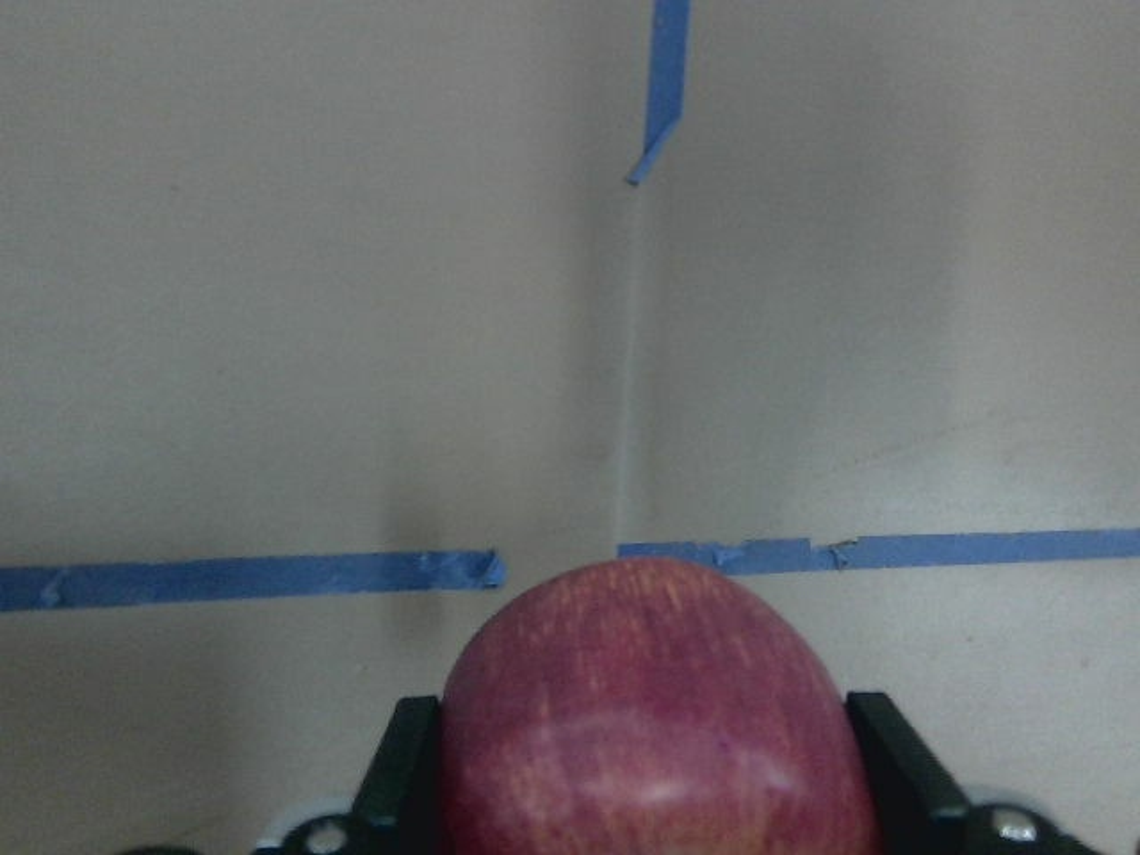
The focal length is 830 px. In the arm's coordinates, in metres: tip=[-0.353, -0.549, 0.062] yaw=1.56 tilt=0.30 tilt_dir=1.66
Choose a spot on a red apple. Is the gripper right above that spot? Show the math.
Red apple: pixel (635, 711)
Going straight down, the gripper lands at: (638, 727)
Error right in the picture: about -0.011 m
Error up in the picture: about 0.016 m
Picture right, in the arm's axes = (cos(yaw), sin(yaw)) = (cos(1.56), sin(1.56)) = (0.011, 1.000)
Picture up, in the arm's axes = (-sin(yaw), cos(yaw)) = (-1.000, 0.011)
Move = error right * picture right + error up * picture up = -0.011 * (0.011, 1.000) + 0.016 * (-1.000, 0.011) = (-0.016, -0.011) m
Target = tip + move = (-0.353, -0.549) + (-0.016, -0.011) = (-0.369, -0.560) m
Distance to move = sqrt((-0.016)^2 + (-0.011)^2) = 0.019 m
Lined up (within 0.02 m)? 0.019 < 0.02, so yes
